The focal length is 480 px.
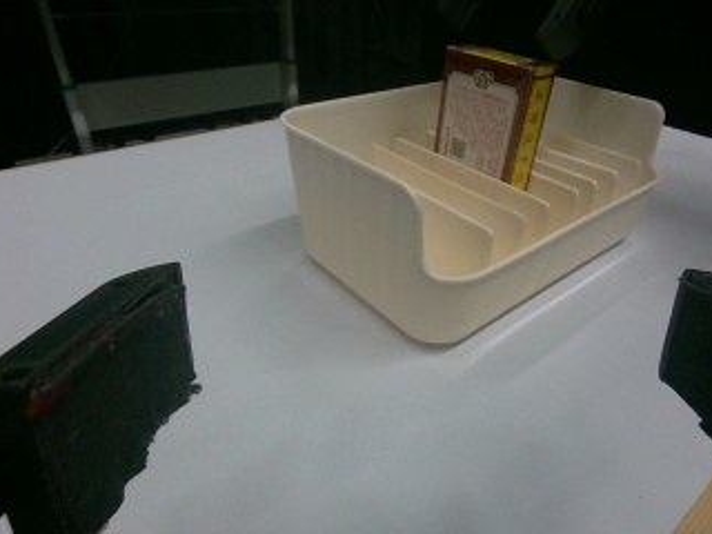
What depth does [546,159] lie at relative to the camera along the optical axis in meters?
0.33

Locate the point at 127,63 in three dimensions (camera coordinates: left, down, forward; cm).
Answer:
(72.0, -64.5, 155.9)

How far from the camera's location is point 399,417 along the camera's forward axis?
0.711 ft

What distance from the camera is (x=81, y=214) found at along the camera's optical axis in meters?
0.37

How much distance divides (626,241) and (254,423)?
0.952 ft

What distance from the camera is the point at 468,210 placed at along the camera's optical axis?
26.2cm

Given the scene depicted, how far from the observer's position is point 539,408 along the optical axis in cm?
22.0

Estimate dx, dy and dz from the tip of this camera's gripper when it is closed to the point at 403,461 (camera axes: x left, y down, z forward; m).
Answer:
(-0.004, 0.073, 0.086)

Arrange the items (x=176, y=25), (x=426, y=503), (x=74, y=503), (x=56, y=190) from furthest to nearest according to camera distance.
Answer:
1. (x=176, y=25)
2. (x=56, y=190)
3. (x=426, y=503)
4. (x=74, y=503)

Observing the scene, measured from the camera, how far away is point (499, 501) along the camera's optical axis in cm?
18.3

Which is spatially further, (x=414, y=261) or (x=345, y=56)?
(x=345, y=56)

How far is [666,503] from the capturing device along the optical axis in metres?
0.18

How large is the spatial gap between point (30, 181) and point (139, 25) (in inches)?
53.73

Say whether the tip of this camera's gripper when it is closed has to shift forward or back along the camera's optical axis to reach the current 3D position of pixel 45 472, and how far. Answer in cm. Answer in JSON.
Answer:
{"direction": "back", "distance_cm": 5.3}

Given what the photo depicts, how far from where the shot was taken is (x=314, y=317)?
27.3 cm

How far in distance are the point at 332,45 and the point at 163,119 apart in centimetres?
69.4

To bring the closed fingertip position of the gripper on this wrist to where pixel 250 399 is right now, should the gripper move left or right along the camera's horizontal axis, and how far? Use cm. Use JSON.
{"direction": "left", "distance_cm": 6.4}

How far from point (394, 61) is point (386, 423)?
6.470 feet

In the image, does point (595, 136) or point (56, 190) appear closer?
point (595, 136)

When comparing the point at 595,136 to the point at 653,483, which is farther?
the point at 595,136

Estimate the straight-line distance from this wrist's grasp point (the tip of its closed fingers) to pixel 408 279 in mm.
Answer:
115

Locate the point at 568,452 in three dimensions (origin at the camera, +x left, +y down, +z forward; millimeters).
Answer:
(-91, 80, 201)

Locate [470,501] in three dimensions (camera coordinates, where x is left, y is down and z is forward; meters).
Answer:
(-0.044, 0.091, 0.184)

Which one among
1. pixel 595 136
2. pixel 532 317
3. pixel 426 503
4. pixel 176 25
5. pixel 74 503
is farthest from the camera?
pixel 176 25

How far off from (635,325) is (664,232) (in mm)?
131

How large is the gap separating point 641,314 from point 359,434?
186 millimetres

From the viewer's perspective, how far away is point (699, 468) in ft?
0.64
